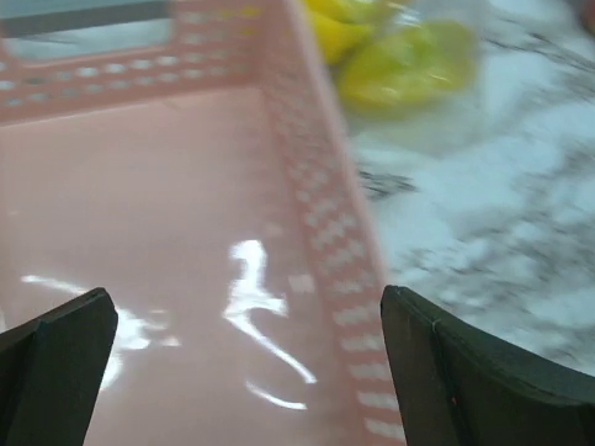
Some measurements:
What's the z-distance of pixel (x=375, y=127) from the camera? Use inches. I'd estimate 13 in.
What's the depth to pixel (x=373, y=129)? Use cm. Close to 34 cm.
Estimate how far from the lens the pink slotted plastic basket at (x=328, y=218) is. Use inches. That's 10 in.
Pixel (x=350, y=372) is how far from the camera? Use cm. The camera is 28 cm from pixel (x=350, y=372).
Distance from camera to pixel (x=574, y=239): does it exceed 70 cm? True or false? false
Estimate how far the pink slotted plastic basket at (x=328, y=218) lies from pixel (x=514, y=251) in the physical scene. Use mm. Straight line: 151 mm.
